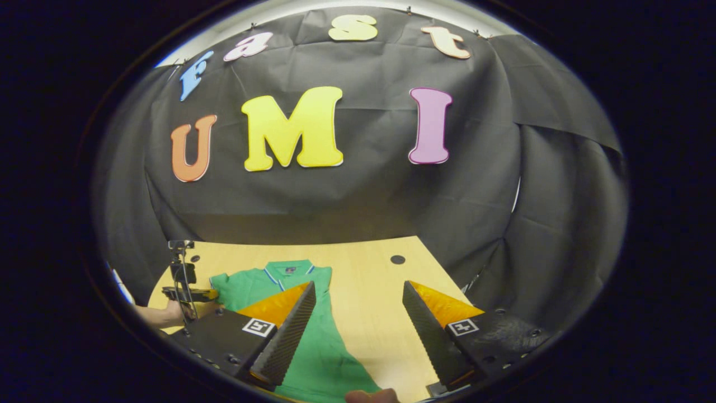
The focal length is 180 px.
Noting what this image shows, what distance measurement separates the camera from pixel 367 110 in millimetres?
482

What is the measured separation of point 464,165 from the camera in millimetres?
562

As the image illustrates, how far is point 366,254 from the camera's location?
63.5 cm

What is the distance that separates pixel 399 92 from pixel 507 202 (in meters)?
0.604

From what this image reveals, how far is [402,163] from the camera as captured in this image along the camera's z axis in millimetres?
556

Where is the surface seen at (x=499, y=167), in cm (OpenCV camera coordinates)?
(53.3, -17.1, 50.0)

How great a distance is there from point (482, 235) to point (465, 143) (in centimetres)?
41.6

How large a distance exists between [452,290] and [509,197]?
452 mm

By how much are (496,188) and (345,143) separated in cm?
58.6

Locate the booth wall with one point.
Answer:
(363, 190)

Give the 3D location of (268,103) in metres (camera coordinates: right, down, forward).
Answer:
(-0.297, -0.384, 0.434)

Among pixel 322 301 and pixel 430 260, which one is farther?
pixel 430 260

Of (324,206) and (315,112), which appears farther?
(324,206)

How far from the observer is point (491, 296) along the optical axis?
21.38 inches

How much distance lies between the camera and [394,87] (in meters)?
0.453

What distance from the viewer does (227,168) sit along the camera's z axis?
0.494 metres

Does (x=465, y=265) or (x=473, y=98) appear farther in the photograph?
(x=465, y=265)

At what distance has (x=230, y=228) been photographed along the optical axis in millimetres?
588
